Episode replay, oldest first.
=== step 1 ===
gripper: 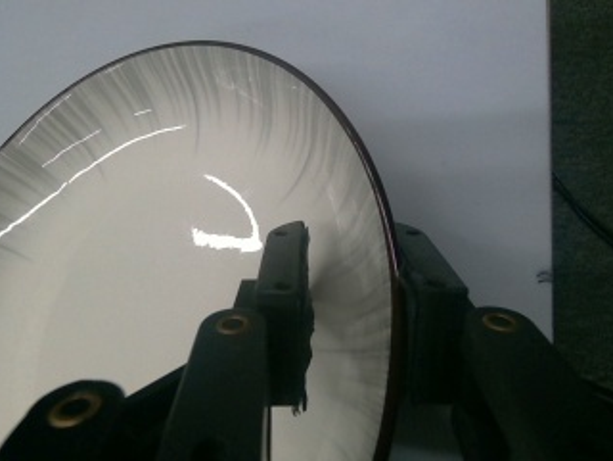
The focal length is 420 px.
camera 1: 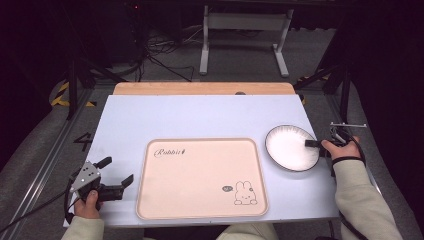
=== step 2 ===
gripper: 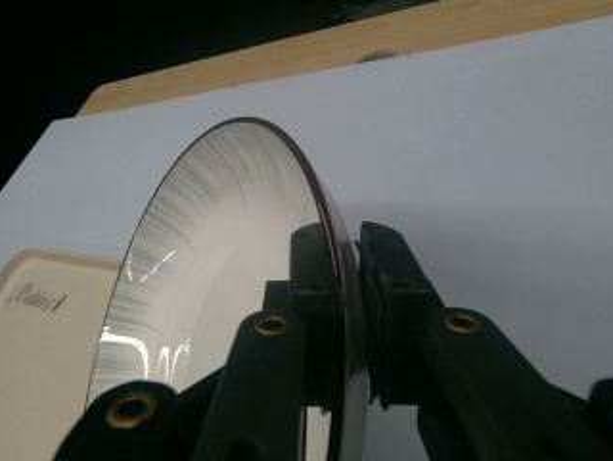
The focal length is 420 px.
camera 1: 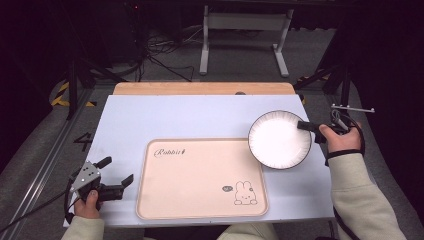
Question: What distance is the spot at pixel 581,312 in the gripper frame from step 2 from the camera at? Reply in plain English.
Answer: Around 0.196 meters.

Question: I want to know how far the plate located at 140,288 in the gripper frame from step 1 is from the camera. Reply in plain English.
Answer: 0.145 meters, roughly.

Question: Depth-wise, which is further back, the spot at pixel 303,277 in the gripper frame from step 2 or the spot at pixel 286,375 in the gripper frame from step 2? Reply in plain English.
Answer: The spot at pixel 303,277 in the gripper frame from step 2 lies farther out.

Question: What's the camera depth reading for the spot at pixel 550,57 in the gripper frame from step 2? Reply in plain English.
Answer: 0.283 meters.

